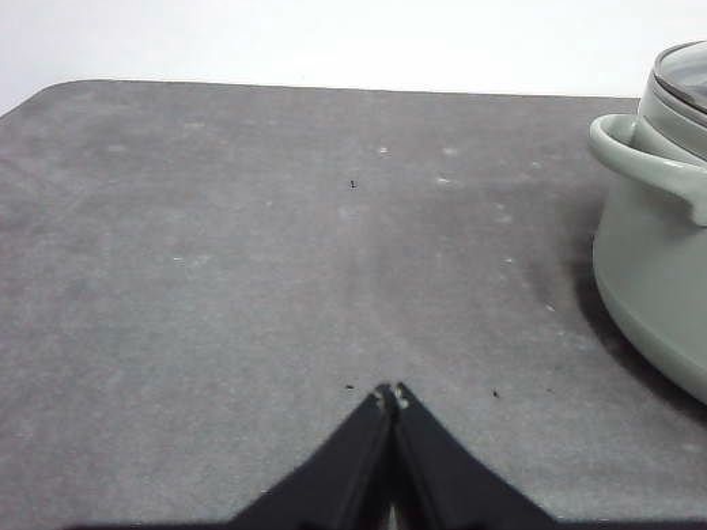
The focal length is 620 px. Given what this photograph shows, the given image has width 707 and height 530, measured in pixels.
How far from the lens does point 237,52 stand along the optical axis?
732 mm

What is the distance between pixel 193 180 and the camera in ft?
1.679

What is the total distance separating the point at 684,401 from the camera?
11.81 inches

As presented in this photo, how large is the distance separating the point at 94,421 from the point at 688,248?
0.275 meters

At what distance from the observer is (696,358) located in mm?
268

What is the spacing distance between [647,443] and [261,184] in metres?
0.348

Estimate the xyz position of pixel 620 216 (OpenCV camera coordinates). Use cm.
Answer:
(13.9, -2.5, 31.5)

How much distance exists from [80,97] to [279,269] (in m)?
0.421

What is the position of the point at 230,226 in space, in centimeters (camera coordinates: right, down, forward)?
(-8.7, -2.8, 44.7)

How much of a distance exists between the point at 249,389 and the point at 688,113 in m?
0.237

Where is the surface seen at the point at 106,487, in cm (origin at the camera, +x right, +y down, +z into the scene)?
(-10.0, 9.0, 25.6)

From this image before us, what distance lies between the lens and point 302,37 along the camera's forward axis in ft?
2.384

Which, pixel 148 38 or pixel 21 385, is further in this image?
pixel 148 38

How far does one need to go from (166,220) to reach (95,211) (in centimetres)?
5.4

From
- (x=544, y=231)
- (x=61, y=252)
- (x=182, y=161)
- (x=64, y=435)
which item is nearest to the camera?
(x=64, y=435)

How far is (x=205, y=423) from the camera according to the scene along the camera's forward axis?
0.286m

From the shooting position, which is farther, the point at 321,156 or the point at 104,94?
the point at 104,94

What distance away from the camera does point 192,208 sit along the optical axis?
0.468m

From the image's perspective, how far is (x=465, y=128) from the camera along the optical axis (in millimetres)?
645

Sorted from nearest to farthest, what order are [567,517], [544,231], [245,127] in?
[567,517] < [544,231] < [245,127]

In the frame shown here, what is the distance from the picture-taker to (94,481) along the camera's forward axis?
25.8cm

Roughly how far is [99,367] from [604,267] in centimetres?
26.9

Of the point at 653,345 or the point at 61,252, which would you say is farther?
the point at 61,252
